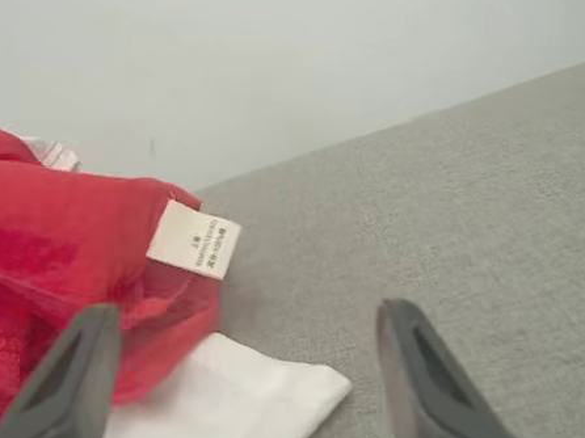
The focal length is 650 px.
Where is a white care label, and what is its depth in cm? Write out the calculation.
Pixel: (193, 244)
Edge pixels: (156, 226), (231, 254)
Size in pixels = √((231 - 156)² + (254 - 226)²) = 80 px
True size ≈ 3.2 cm
Distance from the camera = focal length · true size / size in pixels = 650 · 3.2 / 80 = 26.0 cm
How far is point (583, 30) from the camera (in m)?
0.610
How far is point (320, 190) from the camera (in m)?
0.398
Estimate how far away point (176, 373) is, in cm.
26.9
